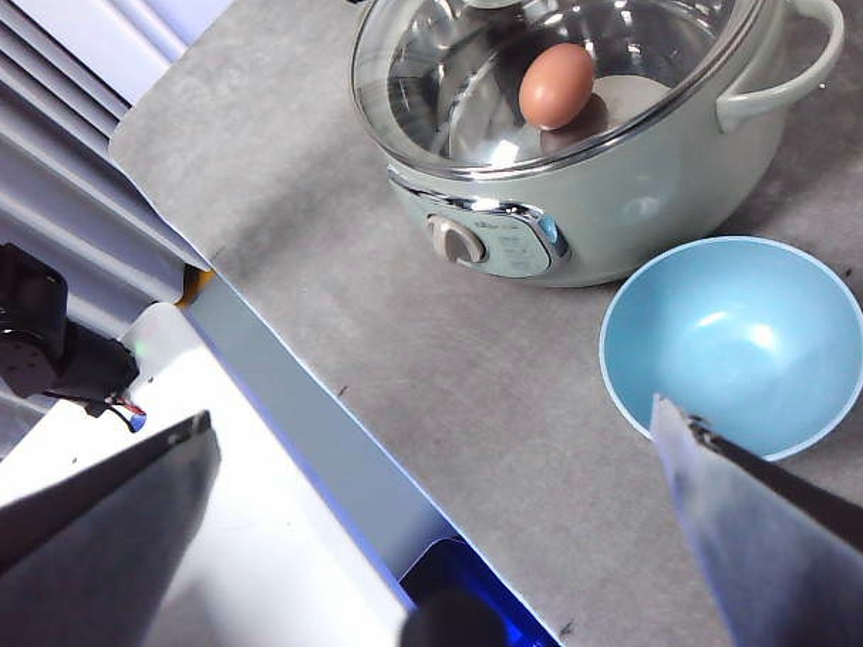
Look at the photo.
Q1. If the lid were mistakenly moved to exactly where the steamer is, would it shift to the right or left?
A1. Right

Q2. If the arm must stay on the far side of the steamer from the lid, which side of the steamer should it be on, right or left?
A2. Right

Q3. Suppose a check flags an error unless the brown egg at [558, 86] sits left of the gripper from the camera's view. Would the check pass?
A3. No

